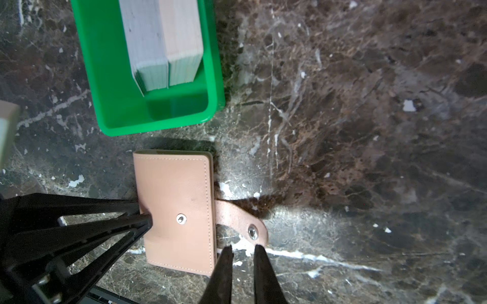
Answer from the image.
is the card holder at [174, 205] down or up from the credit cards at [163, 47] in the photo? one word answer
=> down
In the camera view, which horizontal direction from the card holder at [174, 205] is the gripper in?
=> right
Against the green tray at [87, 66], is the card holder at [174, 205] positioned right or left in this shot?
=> right
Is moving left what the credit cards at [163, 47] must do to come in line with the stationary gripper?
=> no
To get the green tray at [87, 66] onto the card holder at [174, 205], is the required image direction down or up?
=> down
